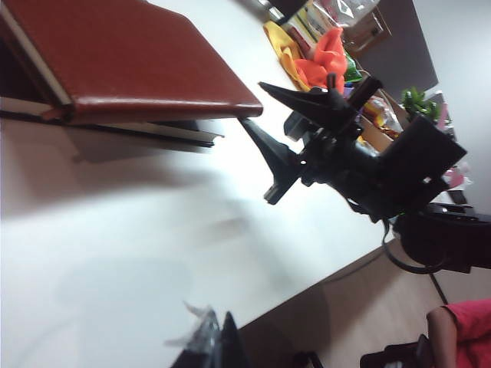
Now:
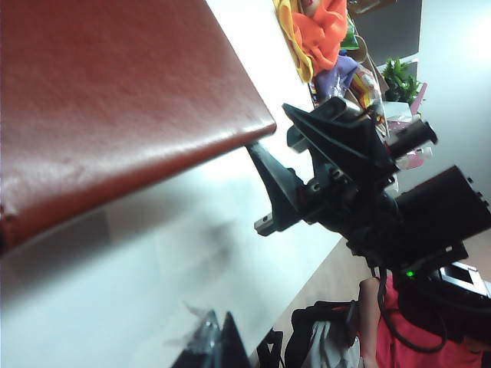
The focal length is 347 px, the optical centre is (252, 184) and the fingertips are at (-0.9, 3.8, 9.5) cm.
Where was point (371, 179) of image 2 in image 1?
[335, 123]
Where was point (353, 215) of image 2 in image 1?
[333, 161]
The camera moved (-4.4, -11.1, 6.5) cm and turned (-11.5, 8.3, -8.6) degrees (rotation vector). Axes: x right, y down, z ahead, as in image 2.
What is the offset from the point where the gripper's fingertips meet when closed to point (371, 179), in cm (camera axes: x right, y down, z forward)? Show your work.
In image 1: (335, 123)
Lens distortion: small
Corrected for the turn = (335, 123) rotated by (11.5, -8.3, 8.6) degrees = (300, 60)
Parallax in y = 60 - 179 = -119 px
Pixels from centre = 60 - 184 = -124 px
Depth = (focal length * move down - pixels from centre * move ahead) / parallax = (347 * (-11.1) - (-124) * 6.5) / (-119) = (-3851.7 - (-806)) / (-119) = -3045.7 / (-119) = 25.6 cm
Right of the camera = (x - centre x) * depth / focal length = (371 - 252) * 25.6 / 347 = 8.8 cm
Down from the camera = (y - centre y) * depth / focal length = (179 - 184) * 25.6 / 347 = -0.4 cm
From the fingertips = (right, down, depth) - fingertips = (8.8, -0.4, 25.6) - (-0.9, 3.8, 9.5) = (9.7, -4.2, 16.1) cm
Would the fingertips close on that exact spot? no
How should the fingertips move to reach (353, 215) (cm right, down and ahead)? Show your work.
In image 1: (333, 161)
Lens distortion: small
Corrected for the turn = (333, 161) rotated by (11.5, -8.3, 8.6) degrees = (291, 100)
Parallax in y = 100 - 215 = -115 px
Pixels from centre = 100 - 184 = -84 px
Depth = (focal length * move down - pixels from centre * move ahead) / parallax = (347 * (-11.1) - (-84) * 6.5) / (-115) = (-3851.7 - (-546)) / (-115) = -3305.7 / (-115) = 28.7 cm
Right of the camera = (x - centre x) * depth / focal length = (353 - 252) * 28.7 / 347 = 8.4 cm
Down from the camera = (y - centre y) * depth / focal length = (215 - 184) * 28.7 / 347 = 2.6 cm
From the fingertips = (right, down, depth) - fingertips = (8.4, 2.6, 28.7) - (-0.9, 3.8, 9.5) = (9.3, -1.2, 19.2) cm
Would the fingertips close on that exact spot? no
